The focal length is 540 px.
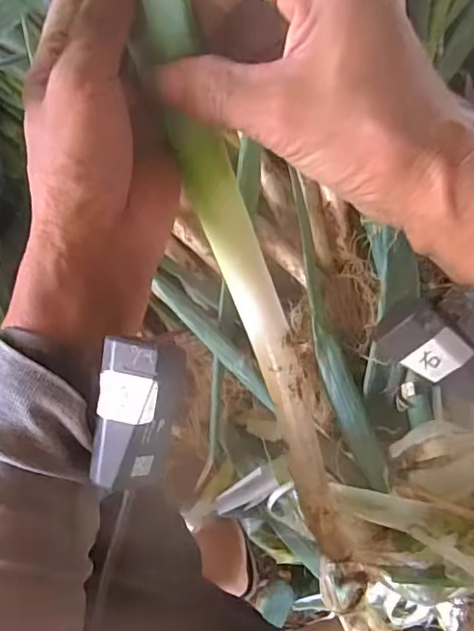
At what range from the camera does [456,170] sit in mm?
231

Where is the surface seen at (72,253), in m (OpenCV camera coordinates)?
(-0.075, -0.026, 0.252)

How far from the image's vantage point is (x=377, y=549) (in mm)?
573

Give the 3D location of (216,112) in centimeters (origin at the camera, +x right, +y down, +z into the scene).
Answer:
(-1.0, -8.6, 26.3)

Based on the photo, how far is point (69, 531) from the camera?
245mm

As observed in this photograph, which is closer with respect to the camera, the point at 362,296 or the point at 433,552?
the point at 433,552

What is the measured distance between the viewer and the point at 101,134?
25.5cm

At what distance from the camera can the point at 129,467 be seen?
231 mm

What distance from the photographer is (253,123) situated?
258mm

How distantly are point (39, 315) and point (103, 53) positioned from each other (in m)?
0.12

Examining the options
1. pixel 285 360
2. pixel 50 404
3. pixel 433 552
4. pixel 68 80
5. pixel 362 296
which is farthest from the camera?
pixel 362 296

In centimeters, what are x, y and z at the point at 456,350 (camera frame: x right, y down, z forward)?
(10.3, 1.9, 26.3)

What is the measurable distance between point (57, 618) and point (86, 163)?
8.39 inches

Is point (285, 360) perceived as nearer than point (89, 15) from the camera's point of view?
No

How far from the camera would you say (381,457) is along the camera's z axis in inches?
23.57

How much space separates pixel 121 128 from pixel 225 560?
51.0 cm

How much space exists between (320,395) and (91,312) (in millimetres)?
442

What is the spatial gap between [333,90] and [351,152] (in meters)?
0.02

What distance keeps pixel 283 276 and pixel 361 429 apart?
228 millimetres

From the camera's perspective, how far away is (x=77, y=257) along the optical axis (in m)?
0.25

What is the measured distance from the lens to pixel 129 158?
26.7 cm

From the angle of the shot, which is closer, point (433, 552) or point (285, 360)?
point (285, 360)

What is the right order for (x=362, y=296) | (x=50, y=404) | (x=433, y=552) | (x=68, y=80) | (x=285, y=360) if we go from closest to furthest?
(x=50, y=404)
(x=68, y=80)
(x=285, y=360)
(x=433, y=552)
(x=362, y=296)
